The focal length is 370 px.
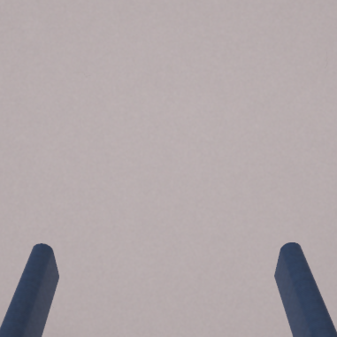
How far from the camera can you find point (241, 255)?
25.3cm

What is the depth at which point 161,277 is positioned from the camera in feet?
0.867

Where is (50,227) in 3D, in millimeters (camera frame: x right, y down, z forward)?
(-74, 37, 233)

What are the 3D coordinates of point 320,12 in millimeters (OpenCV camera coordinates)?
(66, -68, 162)

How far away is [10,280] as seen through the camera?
10.34 inches

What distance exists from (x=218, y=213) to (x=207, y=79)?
0.088m

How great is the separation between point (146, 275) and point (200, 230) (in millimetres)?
57

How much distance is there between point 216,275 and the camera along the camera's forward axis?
26.5 centimetres

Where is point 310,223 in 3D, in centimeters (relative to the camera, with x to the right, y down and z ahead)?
(9.0, 3.5, 23.7)

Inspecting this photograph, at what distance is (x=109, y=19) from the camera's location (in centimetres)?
16.1

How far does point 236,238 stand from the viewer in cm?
24.3

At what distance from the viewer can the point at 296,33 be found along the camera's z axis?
16.7 cm

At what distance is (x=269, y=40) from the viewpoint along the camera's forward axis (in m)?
0.169

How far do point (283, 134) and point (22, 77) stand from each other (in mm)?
135

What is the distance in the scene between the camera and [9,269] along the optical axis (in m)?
0.256

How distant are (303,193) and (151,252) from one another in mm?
104
